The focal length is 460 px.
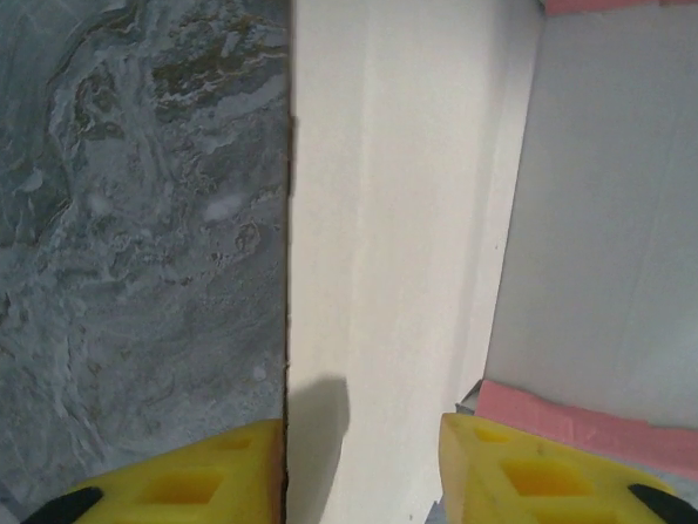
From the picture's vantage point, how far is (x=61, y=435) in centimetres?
42.8

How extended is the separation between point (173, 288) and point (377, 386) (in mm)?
237

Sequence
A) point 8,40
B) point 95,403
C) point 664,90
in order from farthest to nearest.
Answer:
point 95,403, point 8,40, point 664,90

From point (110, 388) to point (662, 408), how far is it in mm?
391

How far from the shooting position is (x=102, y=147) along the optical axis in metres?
0.325

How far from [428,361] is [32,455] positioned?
1.551 ft

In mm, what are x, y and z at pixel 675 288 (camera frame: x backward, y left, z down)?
(-206, -151, 12)

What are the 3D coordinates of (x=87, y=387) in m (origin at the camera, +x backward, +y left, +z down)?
(-0.395, 0.225, 0.108)

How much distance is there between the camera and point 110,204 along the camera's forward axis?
1.097 ft

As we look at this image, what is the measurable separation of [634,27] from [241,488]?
228mm

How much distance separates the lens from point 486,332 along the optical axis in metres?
0.239

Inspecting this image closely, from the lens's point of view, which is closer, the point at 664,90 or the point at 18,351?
the point at 664,90

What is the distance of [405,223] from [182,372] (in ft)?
0.890

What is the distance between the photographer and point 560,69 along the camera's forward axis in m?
0.205

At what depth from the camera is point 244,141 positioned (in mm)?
279

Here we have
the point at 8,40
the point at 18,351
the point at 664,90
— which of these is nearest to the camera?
the point at 664,90

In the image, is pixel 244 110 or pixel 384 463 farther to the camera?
pixel 244 110

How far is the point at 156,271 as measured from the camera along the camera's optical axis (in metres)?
0.331

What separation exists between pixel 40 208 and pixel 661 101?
16.43 inches

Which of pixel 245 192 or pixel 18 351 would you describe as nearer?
pixel 245 192

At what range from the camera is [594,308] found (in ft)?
0.729

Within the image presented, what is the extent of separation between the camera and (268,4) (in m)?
0.253

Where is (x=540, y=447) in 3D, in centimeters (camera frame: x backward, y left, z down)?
(-7.5, -3.2, 3.1)
